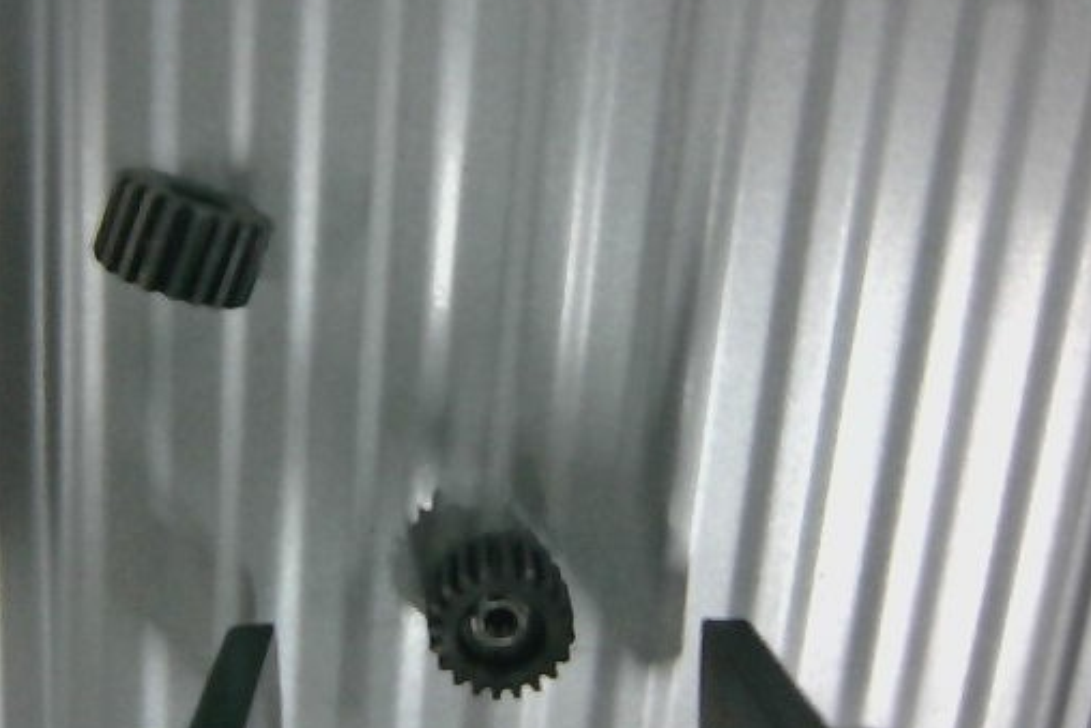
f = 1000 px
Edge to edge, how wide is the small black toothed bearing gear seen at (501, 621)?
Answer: 21 mm
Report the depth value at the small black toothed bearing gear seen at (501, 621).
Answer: 150 mm
